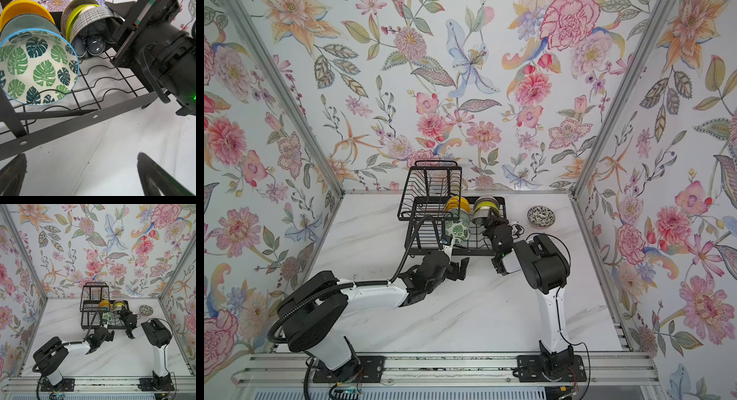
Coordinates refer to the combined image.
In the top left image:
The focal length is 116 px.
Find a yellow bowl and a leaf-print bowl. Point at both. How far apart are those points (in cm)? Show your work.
Yellow bowl: at (24, 9), depth ~ 21.4 cm
Leaf-print bowl: at (35, 66), depth ~ 21.3 cm
Gap in the image plane ~ 10.1 cm
Depth gap = 21.4 - 21.3 = 0.1 cm
Total distance = sqrt(gap in the image plane**2 + depth gap**2) = sqrt(10.1**2 + 0.1**2) = 10.1 cm
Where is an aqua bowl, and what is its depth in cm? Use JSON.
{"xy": [26, 21], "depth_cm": 18.1}
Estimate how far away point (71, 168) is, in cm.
17.9
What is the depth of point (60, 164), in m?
0.179
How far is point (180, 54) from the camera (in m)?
0.126
